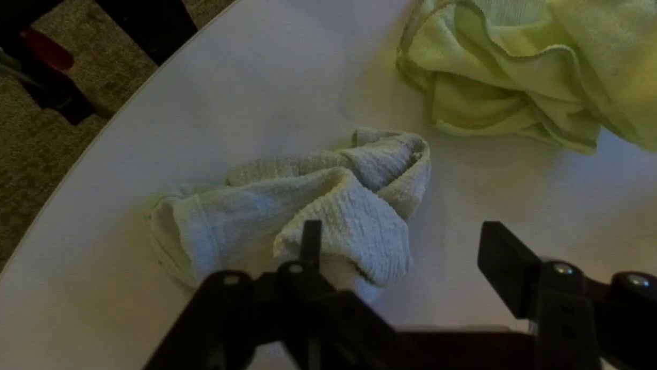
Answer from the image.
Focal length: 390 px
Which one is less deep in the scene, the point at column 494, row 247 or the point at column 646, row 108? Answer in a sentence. The closer one is the point at column 494, row 247.
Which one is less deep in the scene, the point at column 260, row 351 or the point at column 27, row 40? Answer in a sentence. The closer one is the point at column 260, row 351.
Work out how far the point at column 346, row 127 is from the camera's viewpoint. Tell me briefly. Somewhere near 30.1 cm.
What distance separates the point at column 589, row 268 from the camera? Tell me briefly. Looks like 31.7 cm.
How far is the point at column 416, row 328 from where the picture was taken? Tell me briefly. Estimated at 30.0 cm.
